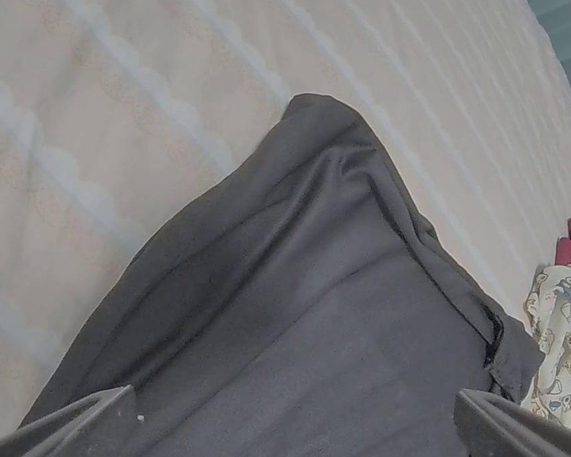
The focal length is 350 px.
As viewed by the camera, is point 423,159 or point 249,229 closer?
point 249,229

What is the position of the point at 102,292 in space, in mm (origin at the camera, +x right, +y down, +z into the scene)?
(-100, 35, 176)

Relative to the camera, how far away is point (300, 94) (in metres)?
0.244

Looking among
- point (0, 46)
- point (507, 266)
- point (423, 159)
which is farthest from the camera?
point (507, 266)

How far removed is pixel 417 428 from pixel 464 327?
12.5 cm

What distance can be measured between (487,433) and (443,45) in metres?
0.481

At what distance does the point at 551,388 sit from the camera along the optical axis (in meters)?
0.434

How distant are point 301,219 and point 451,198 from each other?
21.7 cm

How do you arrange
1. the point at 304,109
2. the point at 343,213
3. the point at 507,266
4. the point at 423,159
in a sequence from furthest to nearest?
the point at 507,266, the point at 423,159, the point at 343,213, the point at 304,109

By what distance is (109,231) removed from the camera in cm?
18.1

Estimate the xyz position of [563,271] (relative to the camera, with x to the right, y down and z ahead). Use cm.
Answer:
(44.6, 6.9, 46.2)

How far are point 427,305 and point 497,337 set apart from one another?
0.454 feet

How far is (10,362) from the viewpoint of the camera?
0.471ft

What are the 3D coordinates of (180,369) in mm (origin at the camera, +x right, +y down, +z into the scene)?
(-60, 80, 187)

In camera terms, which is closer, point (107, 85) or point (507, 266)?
point (107, 85)

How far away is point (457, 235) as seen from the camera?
36.4 centimetres

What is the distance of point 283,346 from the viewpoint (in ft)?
0.739

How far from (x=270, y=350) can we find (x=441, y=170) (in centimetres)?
27.0

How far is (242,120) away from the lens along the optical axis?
0.235 m

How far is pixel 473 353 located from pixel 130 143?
40.0 cm

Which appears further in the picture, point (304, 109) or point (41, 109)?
point (304, 109)

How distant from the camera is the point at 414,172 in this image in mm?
332

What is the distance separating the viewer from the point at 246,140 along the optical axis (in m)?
0.235
